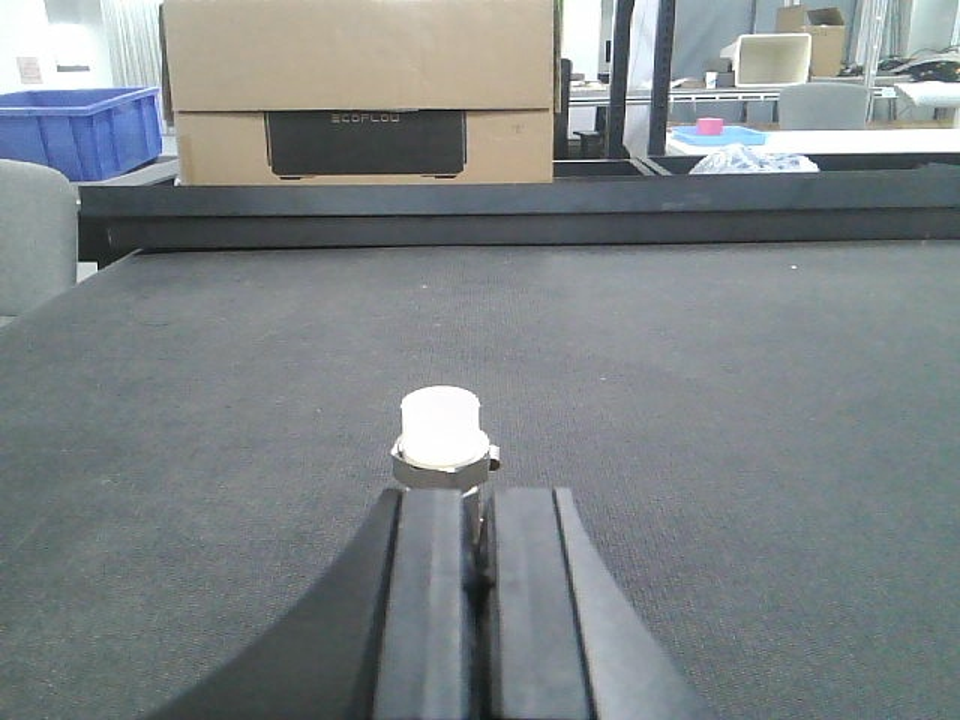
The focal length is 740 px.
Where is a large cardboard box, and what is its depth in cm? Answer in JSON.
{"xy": [360, 60], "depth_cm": 86.1}
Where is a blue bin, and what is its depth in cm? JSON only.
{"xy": [75, 128], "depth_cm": 125.8}
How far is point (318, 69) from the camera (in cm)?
86.4
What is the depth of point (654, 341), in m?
0.604
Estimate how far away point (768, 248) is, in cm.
86.8
